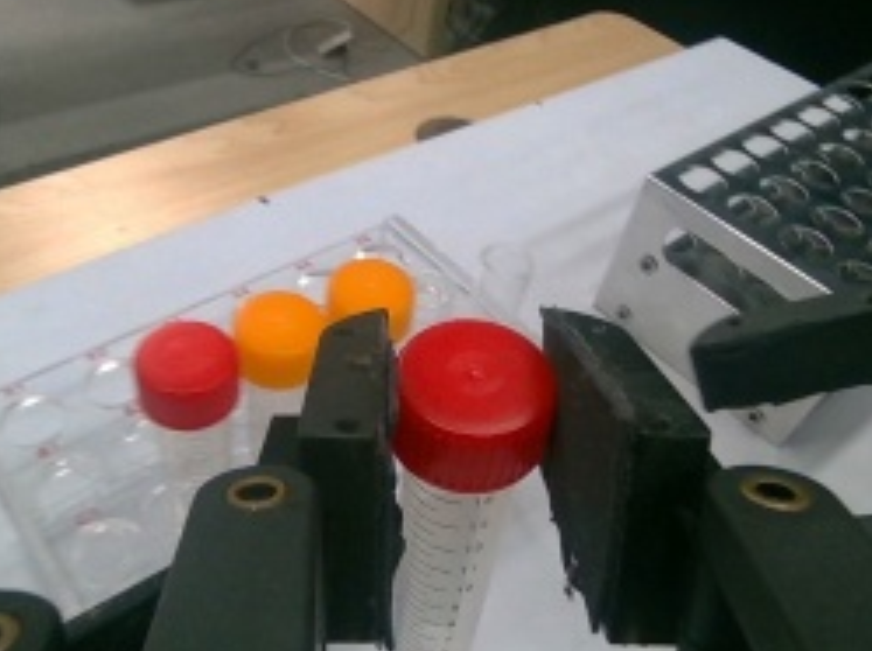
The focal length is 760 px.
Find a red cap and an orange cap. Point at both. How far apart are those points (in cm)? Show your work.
Red cap: pixel (474, 369), depth ≈ 11.0 cm
Orange cap: pixel (278, 320), depth ≈ 16.5 cm
Difference across the image ≈ 3.8 cm
Depth difference = 16.5 − 11.0 = 5.5 cm
Straight-line distance = √(difference across the image² + depth difference²) = √(3.8² + 5.5²) = 6.7 cm
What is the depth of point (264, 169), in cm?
44.5
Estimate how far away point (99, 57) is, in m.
1.857
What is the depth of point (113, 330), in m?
0.322
